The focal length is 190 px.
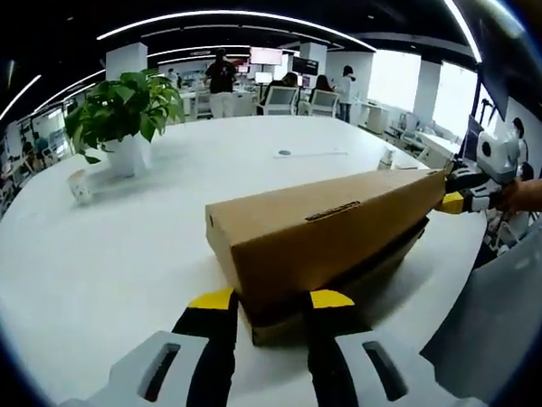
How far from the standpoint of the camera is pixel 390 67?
357.5 centimetres

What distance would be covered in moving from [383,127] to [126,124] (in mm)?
5285

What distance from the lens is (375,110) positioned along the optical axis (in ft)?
13.004

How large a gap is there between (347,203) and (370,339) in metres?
0.075

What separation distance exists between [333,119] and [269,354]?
1.286m

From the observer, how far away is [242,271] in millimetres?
81

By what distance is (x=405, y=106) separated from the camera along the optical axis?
3.634 metres

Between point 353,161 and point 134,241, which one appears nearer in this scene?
point 134,241

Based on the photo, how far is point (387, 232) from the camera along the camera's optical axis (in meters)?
0.124

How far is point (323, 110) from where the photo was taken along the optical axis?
2958 millimetres

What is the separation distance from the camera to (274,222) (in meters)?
0.097

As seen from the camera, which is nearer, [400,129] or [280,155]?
[280,155]

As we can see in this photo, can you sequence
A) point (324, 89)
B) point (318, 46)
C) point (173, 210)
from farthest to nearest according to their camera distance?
point (318, 46) > point (324, 89) > point (173, 210)

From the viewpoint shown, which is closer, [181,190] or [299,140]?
[181,190]

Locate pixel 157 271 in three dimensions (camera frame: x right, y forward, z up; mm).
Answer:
(-166, 232, -100)

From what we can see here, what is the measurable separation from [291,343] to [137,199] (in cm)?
41.7

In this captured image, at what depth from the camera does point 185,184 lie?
0.421 m

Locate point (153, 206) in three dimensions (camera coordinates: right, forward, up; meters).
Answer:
(-0.247, 0.348, -0.006)

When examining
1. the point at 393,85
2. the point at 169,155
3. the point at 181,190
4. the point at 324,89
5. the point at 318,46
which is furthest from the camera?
the point at 318,46

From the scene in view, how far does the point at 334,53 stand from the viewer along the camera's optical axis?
4.998 meters

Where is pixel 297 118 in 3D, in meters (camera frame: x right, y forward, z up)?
(0.154, 1.043, 0.498)

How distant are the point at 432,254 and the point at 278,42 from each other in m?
7.736

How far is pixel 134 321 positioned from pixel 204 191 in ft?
0.981
